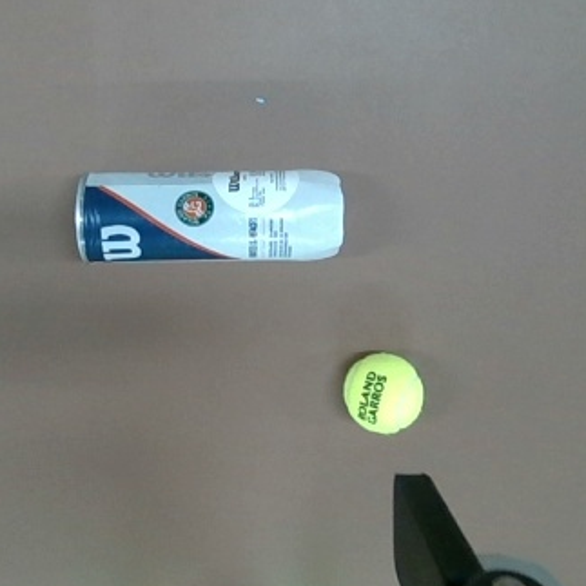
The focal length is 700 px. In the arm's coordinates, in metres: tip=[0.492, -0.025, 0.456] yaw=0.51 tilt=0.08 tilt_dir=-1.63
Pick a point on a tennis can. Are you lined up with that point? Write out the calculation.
Tennis can: pixel (211, 216)
Spot straight below the gripper: (236, 217)
Error right in the image ≈ -0.019 m
Error up in the image ≈ 0.000 m
Image right, in the arm's axes = (cos(yaw), sin(yaw)) = (cos(0.51), sin(0.51)) = (0.873, 0.488)
Image up, in the arm's axes = (-sin(yaw), cos(yaw)) = (-0.488, 0.873)
Move = error right * image right + error up * image up = -0.019 * (0.873, 0.488) + 0.000 * (-0.488, 0.873) = (-0.017, -0.009) m
Goal = tip + move = (0.492, -0.025) + (-0.017, -0.009) = (0.475, -0.034) m
Distance to move = sqrt((-0.017)^2 + (-0.009)^2) = 0.019 m
Lined up (within 0.02 m)? 0.019 < 0.02, so yes
